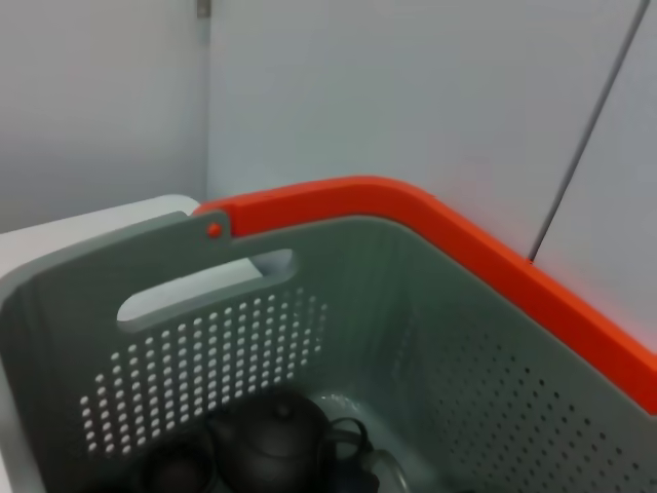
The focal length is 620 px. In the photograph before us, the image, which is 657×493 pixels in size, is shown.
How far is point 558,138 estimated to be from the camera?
0.310 m

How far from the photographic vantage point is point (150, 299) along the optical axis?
493 millimetres

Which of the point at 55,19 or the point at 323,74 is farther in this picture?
the point at 55,19

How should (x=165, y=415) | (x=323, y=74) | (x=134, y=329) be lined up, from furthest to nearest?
1. (x=323, y=74)
2. (x=165, y=415)
3. (x=134, y=329)

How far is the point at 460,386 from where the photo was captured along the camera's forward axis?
398 mm

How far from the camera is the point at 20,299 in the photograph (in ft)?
0.899

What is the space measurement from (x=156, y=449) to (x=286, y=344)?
0.106 metres

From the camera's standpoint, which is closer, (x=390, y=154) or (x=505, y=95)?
(x=505, y=95)

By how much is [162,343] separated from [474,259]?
0.187 metres

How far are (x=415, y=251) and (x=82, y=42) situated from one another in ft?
1.289

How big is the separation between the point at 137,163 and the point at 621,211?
0.501 m

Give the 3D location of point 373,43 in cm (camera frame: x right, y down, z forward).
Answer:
(2.4, -13.1, 39.9)

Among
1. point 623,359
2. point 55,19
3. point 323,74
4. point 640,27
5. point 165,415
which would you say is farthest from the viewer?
point 55,19

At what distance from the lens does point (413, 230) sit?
1.258ft

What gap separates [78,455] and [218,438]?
0.082 meters

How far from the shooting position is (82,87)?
0.604 meters

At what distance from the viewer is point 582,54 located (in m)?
0.288

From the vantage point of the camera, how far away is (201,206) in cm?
33.6

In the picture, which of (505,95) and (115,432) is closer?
(505,95)

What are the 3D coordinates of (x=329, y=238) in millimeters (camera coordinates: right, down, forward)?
(-4, -7, 388)

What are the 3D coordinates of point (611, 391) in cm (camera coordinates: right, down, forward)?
(13.8, 7.1, 31.3)

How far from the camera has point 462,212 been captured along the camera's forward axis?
1.229 feet
